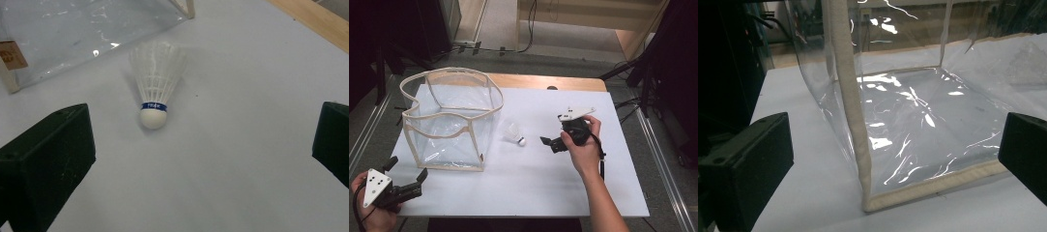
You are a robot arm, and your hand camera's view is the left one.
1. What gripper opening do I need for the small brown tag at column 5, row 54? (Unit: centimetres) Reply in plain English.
The real-world width of the small brown tag at column 5, row 54 is close to 1.9 centimetres.
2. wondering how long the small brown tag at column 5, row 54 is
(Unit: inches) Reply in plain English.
The actual length of the small brown tag at column 5, row 54 is close to 1.1 inches.
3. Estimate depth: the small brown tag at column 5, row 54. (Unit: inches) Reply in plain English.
The estimated depth of the small brown tag at column 5, row 54 from the camera is 8.5 inches.
